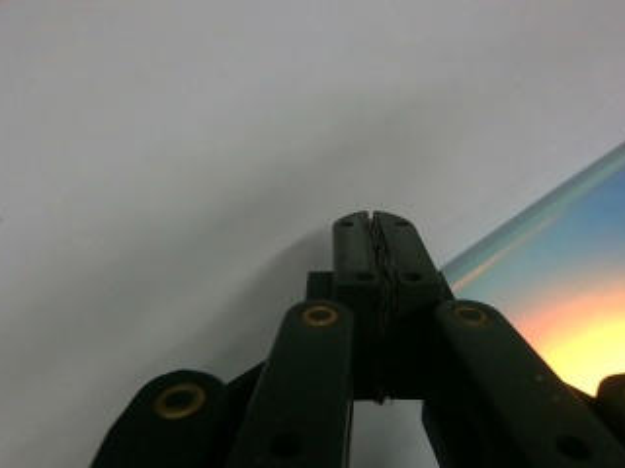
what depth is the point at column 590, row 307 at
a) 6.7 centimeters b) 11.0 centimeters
b
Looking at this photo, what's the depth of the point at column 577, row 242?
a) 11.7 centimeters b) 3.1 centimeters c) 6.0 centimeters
a
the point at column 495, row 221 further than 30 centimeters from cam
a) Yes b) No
b
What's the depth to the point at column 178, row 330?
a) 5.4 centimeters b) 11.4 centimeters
b
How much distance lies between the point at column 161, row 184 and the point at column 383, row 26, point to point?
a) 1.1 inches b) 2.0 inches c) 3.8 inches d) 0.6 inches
c
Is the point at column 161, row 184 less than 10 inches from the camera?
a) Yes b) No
a
